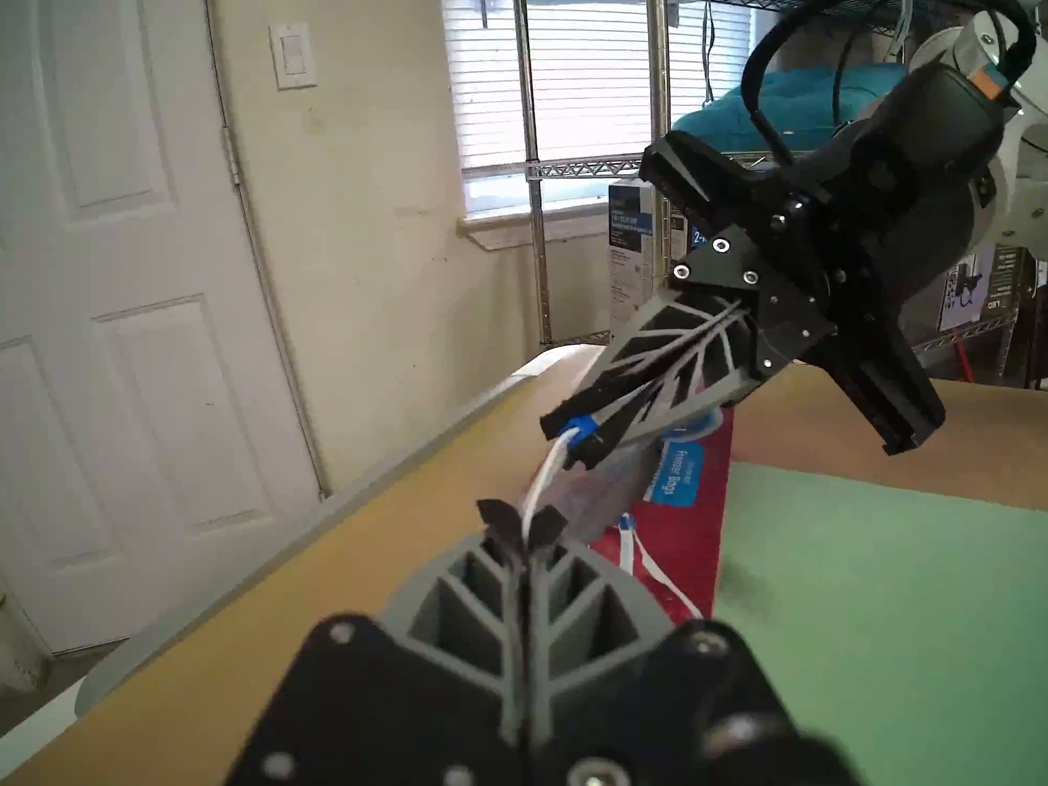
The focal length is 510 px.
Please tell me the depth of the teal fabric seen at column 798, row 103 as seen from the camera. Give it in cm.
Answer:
about 91.4 centimetres
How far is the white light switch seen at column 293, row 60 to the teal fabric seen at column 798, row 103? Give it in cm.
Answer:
about 94.5 centimetres
